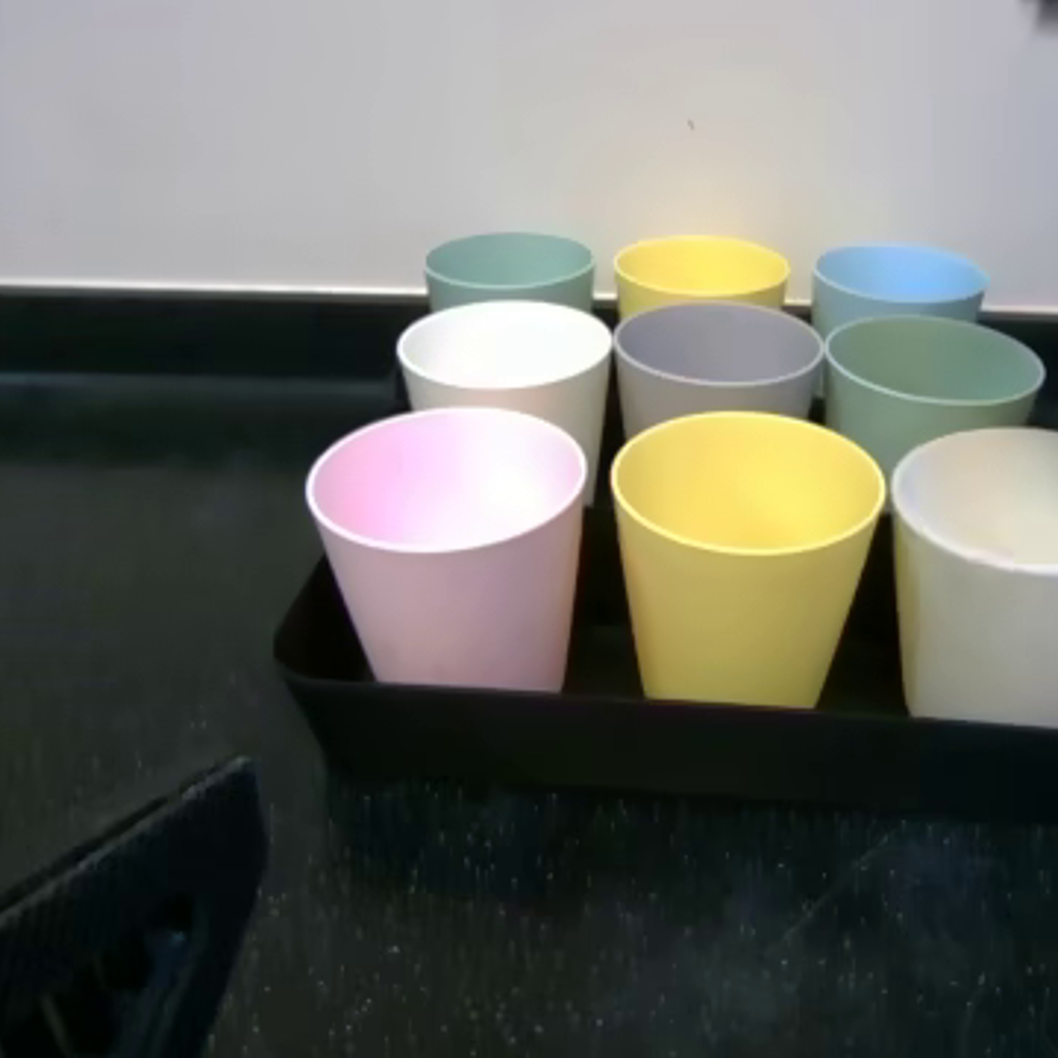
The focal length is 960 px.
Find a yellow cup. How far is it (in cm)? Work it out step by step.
Position in the image: (747, 489)
Edge pixels: (734, 700), (752, 412)
Apparent size = sqrt((752 - 734)^2 + (700 - 412)^2) = 289 px
Actual size ≈ 8.7 cm
Distance from the camera = focal length * actual size / apparent size = 960 * 8.7 / 289 = 28.9 cm
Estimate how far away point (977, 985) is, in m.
0.236
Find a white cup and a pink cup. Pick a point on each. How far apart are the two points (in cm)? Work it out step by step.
White cup: pixel (1033, 512), depth ≈ 27.4 cm
Pink cup: pixel (445, 486), depth ≈ 28.7 cm
Difference in the image plane ≈ 17.3 cm
Depth difference = 28.7 - 27.4 = 1.3 cm
Total distance = sqrt(difference in the image plane^2 + depth difference^2) = sqrt(17.3^2 + 1.3^2) = 17.3 cm
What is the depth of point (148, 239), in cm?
46.8
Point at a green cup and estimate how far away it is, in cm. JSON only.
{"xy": [903, 351], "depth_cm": 37.3}
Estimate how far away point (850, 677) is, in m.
0.325
